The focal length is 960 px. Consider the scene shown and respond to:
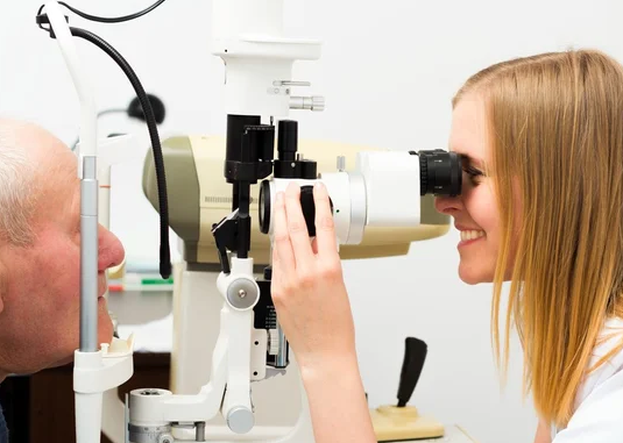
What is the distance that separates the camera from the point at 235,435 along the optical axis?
4.18 feet

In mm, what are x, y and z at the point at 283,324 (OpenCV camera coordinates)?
(-35, 129, 1197)

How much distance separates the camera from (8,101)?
8.23 ft

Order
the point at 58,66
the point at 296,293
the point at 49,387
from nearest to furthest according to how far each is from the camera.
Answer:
the point at 296,293 → the point at 49,387 → the point at 58,66

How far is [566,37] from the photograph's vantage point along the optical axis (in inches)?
105

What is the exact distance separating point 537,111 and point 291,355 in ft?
1.88

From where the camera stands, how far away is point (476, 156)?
1.30m

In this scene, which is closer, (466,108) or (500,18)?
(466,108)

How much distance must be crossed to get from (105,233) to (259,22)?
0.39 m

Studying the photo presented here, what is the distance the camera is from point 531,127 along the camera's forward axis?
1.25 metres

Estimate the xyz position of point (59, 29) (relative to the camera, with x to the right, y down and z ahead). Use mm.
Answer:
(-283, -216, 1089)

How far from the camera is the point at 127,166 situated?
2563 millimetres

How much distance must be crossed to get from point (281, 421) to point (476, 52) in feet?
4.68

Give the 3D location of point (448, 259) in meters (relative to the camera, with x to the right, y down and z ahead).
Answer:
(0.38, 0.11, 2.66)

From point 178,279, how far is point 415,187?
53 cm

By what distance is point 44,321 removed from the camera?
129 centimetres

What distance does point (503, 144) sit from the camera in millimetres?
1266

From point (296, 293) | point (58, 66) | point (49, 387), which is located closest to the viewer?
point (296, 293)

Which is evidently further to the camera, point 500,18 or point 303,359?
point 500,18

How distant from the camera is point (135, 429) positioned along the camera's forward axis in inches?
47.9

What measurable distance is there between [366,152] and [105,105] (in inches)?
57.5

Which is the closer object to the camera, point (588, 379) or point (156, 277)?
point (588, 379)

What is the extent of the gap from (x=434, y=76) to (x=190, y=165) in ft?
4.36
